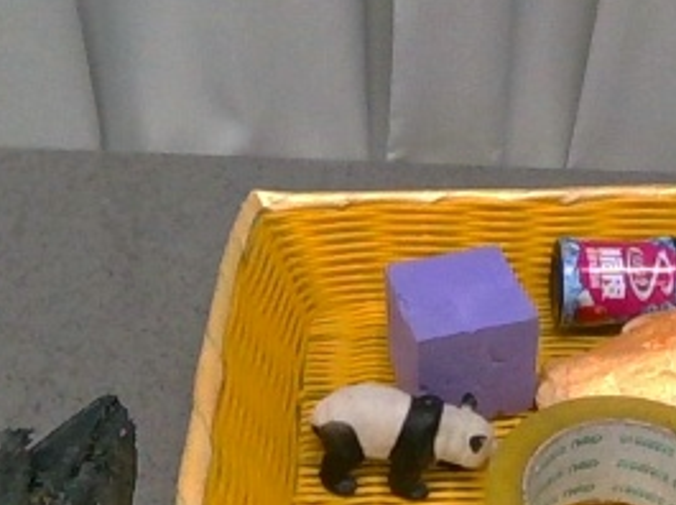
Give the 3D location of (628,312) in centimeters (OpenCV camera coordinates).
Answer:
(14.8, 3.0, 50.6)

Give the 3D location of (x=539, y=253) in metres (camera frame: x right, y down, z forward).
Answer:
(0.112, 0.001, 0.554)

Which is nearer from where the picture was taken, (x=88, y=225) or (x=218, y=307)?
(x=218, y=307)

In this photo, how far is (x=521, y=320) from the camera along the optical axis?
448 mm

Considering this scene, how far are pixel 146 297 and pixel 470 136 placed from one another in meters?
0.247

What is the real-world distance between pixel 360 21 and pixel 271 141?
0.106 metres

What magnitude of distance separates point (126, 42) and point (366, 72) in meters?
0.158

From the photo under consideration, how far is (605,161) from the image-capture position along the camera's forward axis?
68.8 centimetres

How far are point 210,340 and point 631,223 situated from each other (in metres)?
0.247

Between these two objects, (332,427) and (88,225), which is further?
(88,225)

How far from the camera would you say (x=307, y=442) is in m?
0.474

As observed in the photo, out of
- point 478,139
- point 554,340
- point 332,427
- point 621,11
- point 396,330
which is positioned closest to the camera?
point 332,427

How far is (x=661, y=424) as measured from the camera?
1.334ft

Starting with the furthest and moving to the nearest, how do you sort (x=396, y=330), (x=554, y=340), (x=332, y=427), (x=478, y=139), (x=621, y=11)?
(x=478, y=139), (x=621, y=11), (x=554, y=340), (x=396, y=330), (x=332, y=427)

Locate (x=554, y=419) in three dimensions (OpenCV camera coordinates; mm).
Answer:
(89, 69, 411)

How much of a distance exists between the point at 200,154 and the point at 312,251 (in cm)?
19.2

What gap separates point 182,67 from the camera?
689 millimetres

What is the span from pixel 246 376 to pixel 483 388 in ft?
0.352

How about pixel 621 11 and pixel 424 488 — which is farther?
pixel 621 11

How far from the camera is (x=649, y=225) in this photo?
0.550 m

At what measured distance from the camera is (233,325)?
0.460 m

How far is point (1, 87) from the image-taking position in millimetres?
698

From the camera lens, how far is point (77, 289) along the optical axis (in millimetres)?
588
